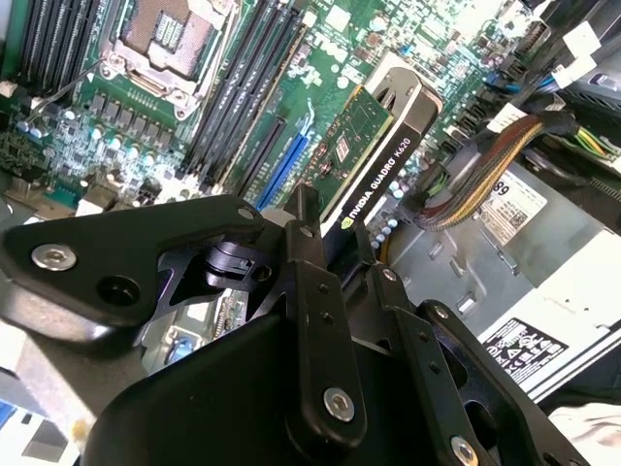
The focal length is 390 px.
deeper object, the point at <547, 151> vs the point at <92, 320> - The point at <547, 151>
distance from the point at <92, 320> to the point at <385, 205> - 293 millimetres
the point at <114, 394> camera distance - 61 millimetres
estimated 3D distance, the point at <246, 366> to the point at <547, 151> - 320 millimetres
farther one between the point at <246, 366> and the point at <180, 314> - The point at <180, 314>
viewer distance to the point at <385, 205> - 333 millimetres
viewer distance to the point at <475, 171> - 249 millimetres
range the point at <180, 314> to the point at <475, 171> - 221 millimetres
